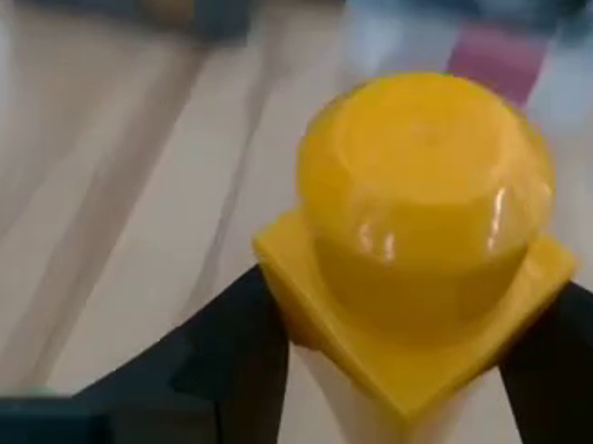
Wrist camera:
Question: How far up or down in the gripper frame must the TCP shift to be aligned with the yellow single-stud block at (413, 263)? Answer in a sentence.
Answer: In the wrist view, the vertical jog that puts the tool tip in line with the yellow single-stud block at (413, 263) is 0.9 inches up.

